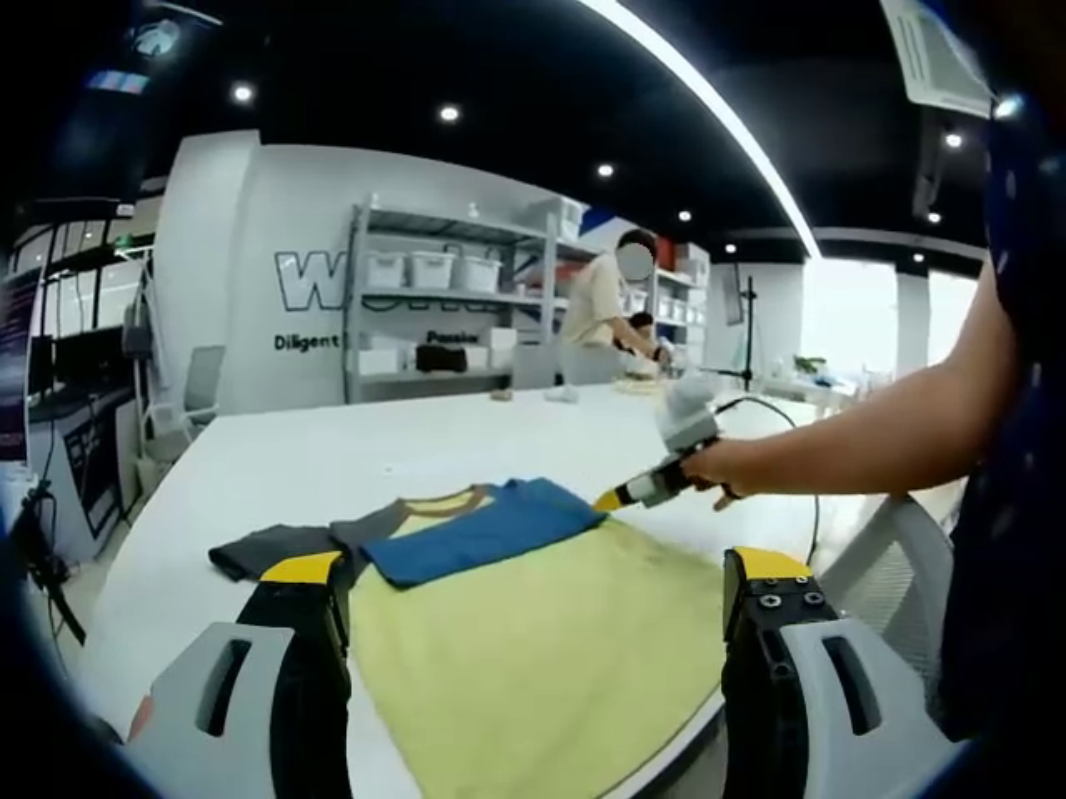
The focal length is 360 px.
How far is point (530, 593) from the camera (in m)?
0.312
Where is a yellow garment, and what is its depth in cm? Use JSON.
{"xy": [530, 674], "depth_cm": 21.1}
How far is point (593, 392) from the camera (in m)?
1.533
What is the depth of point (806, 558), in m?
0.325
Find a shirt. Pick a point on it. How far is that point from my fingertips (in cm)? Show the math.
Where the fingertips would meet: at (533, 535), depth ≈ 12.4 cm
Shirt: at (597, 287), depth ≈ 178.9 cm
Ahead = object depth - fingertip depth = 178.9 - 12.4 = 166.5 cm
Right of the fingertips ≈ 30.3 cm
Down from the fingertips ≈ -64.0 cm
Distance = sqrt(ahead^2 + right^2 + down^2) = sqrt(166.5^2 + 30.3^2 + (-64.0)^2) = 180.9 cm
